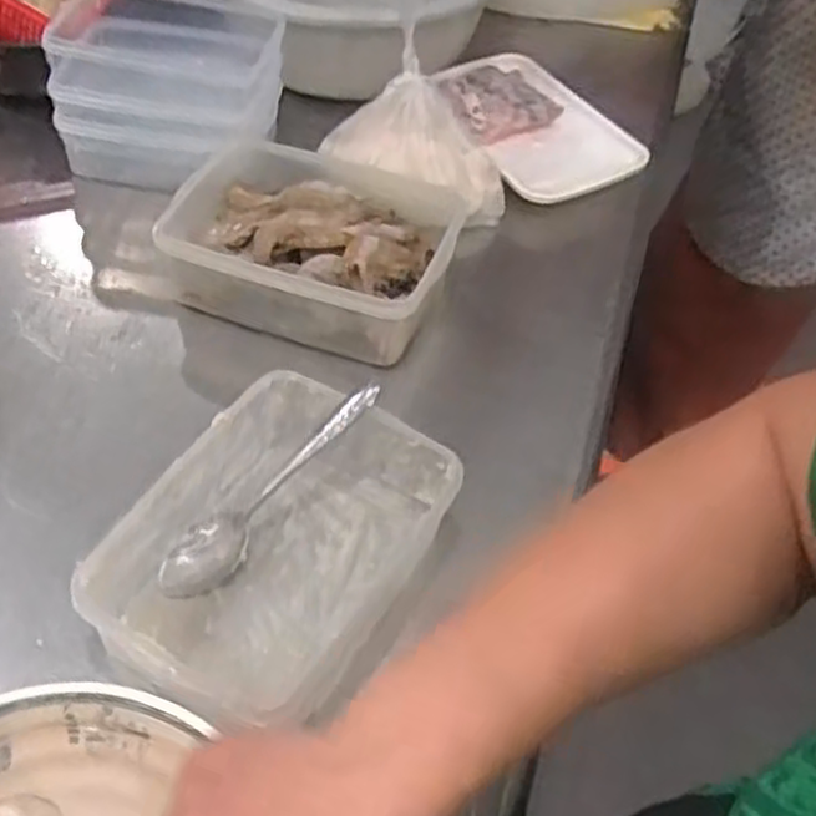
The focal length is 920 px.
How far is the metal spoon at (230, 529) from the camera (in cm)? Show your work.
Edge pixels: (377, 385), (166, 596)
True span across the line of sight ≈ 18.8 cm
Span in pixels = √((377 − 166)² + (596 − 385)²) = 298 px
Distance from the camera = focal length × true span ÷ span in pixels = 920 × 18.8 ÷ 298 = 58.0 cm
